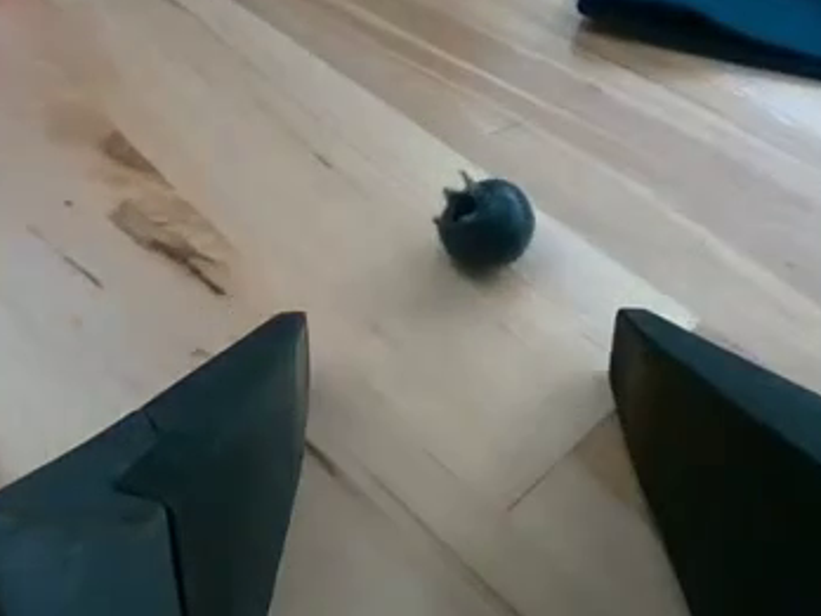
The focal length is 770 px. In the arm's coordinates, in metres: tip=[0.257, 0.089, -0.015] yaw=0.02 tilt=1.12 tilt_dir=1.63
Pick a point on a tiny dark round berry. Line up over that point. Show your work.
Tiny dark round berry: pixel (484, 227)
Where the gripper would land: (474, 363)
Gap right in the image ~ 0.003 m
Gap up in the image ~ 0.018 m
Image right, in the arm's axes = (cos(yaw), sin(yaw)) = (cos(0.02), sin(0.02)) = (1.000, 0.020)
Image up, in the arm's axes = (-sin(yaw), cos(yaw)) = (-0.020, 1.000)
Move = gap right * image right + gap up * image up = 0.003 * (1.000, 0.020) + 0.018 * (-0.020, 1.000) = (0.003, 0.018) m
Target = tip + move = (0.257, 0.089) + (0.003, 0.018) = (0.260, 0.107) m
Distance to move = sqrt(0.003**2 + 0.018**2) = 0.018 m
Lined up before moving (within 0.02 m)? 0.018 < 0.02, so yes
